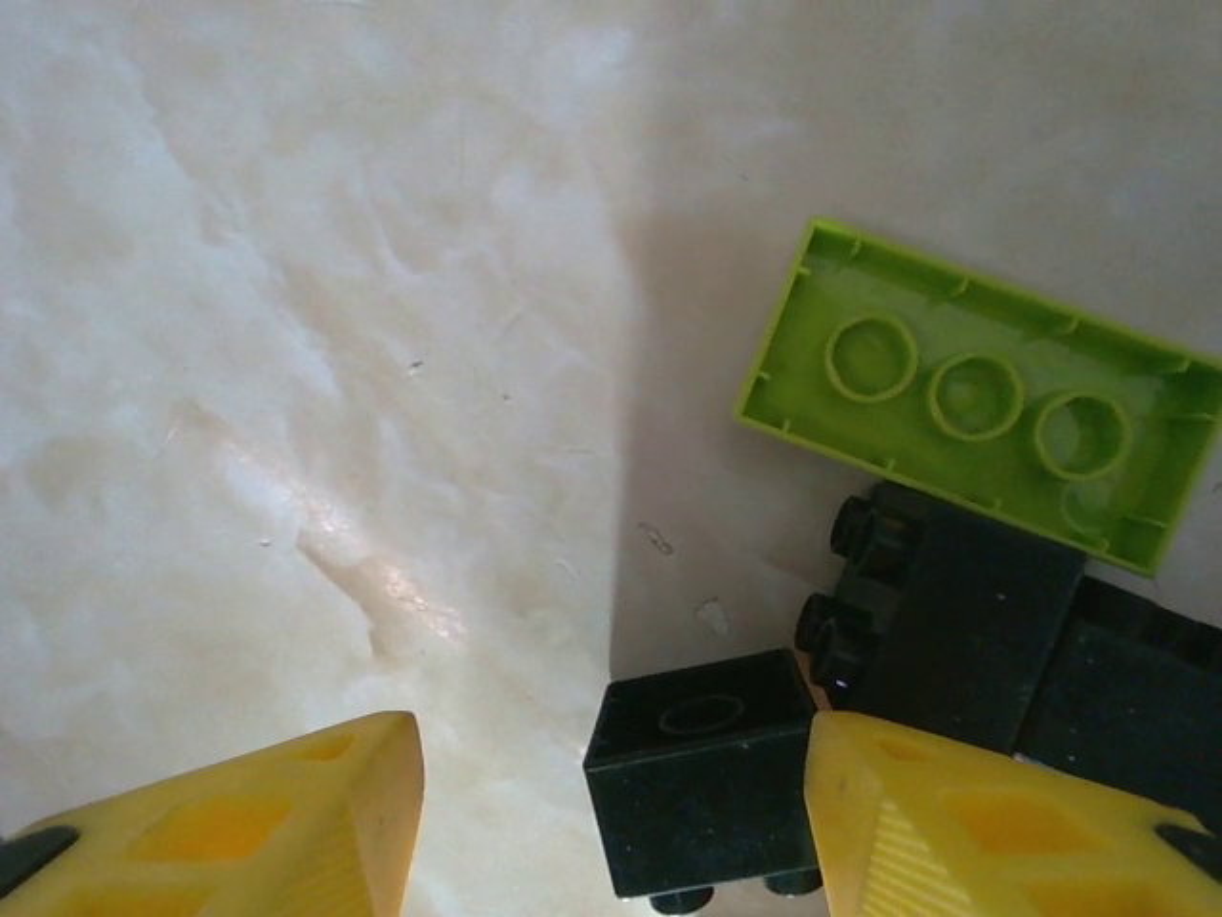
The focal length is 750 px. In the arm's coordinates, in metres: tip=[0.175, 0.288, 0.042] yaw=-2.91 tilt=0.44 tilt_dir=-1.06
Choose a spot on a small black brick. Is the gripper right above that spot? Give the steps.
Small black brick: pixel (705, 765)
Where the gripper would land: (624, 722)
Error right in the image ≈ 0.012 m
Error up in the image ≈ -0.003 m
Image right, in the arm's axes = (cos(yaw), sin(yaw)) = (cos(-2.91), sin(-2.91)) = (-0.973, -0.230)
Image up, in the arm's axes = (-sin(yaw), cos(yaw)) = (0.230, -0.973)
Move = error right * image right + error up * image up = 0.012 * (-0.973, -0.230) + (-0.003) * (0.230, -0.973) = (-0.012, 0.000) m
New position = tip + move = (0.175, 0.288) + (-0.012, 0.000) = (0.163, 0.288) m
Length of the move = sqrt((-0.012)^2 + 0.000^2) = 0.012 m
Lined up (within 0.02 m)? 0.012 < 0.02, so yes
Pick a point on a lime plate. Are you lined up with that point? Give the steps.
Lime plate: pixel (984, 394)
Where the gripper would land: (624, 722)
Error right in the image ≈ 0.052 m
Error up in the image ≈ 0.045 m
Image right, in the arm's axes = (cos(yaw), sin(yaw)) = (cos(-2.91), sin(-2.91)) = (-0.973, -0.230)
Image up, in the arm's axes = (-sin(yaw), cos(yaw)) = (0.230, -0.973)
Move = error right * image right + error up * image up = 0.052 * (-0.973, -0.230) + 0.045 * (0.230, -0.973) = (-0.040, -0.056) m
New position = tip + move = (0.175, 0.288) + (-0.040, -0.056) = (0.135, 0.232) m
Length of the move = sqrt((-0.040)^2 + (-0.056)^2) = 0.069 m
Lined up (within 0.02 m)? 0.069 >= 0.02, so no
